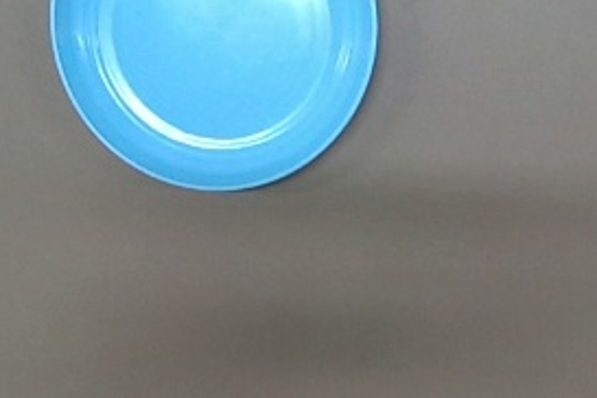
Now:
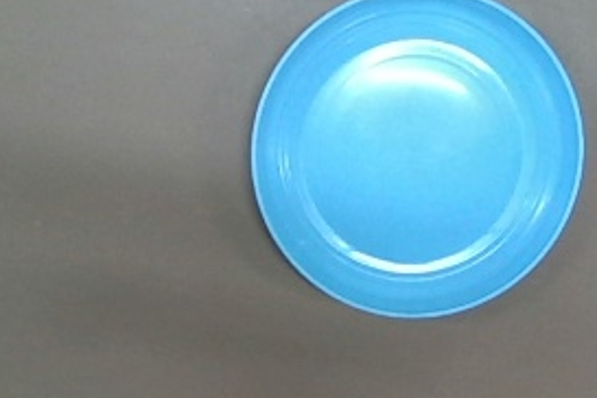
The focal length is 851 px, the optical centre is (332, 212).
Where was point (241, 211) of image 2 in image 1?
[69, 112]
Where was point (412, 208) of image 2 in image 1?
[227, 83]
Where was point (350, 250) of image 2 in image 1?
[181, 135]
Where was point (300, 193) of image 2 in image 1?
[115, 85]
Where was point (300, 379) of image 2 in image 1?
[157, 266]
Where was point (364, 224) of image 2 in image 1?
[183, 105]
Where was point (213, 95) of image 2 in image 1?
[21, 5]
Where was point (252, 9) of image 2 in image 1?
out of view
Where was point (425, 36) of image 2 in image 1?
out of view
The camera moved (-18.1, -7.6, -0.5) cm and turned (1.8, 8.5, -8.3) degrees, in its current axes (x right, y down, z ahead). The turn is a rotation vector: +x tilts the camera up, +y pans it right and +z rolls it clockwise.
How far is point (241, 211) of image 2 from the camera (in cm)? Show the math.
Same point in image 1: (69, 112)
Lens distortion: small
With the camera's turn undone = (69, 112) rotated by (-1.8, -8.5, 8.3) degrees = (-59, 86)
Disparity in x = -59 − 241 = -300 px
Pixels from centre = -59 − 332 = -391 px
Depth = (focal length × move right − pixels from centre × move ahead) ÷ disparity = (851 × (-18.1) − (-391) × (-0.5)) ÷ (-300) = (-15403.1 − 195.5) ÷ (-300) = -15598.6 ÷ (-300) = 52.0 cm
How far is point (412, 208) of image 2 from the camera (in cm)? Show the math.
Same point in image 1: (227, 83)
Lens distortion: small
With the camera's turn undone = (227, 83) rotated by (-1.8, -8.5, 8.3) degrees = (115, 84)
Disparity in x = 115 − 412 = -297 px
Pixels from centre = 115 − 332 = -217 px
Depth = (focal length × move right − pixels from centre × move ahead) ÷ disparity = (851 × (-18.1) − (-217) × (-0.5)) ÷ (-297) = (-15403.1 − 108.5) ÷ (-297) = -15511.6 ÷ (-297) = 52.2 cm
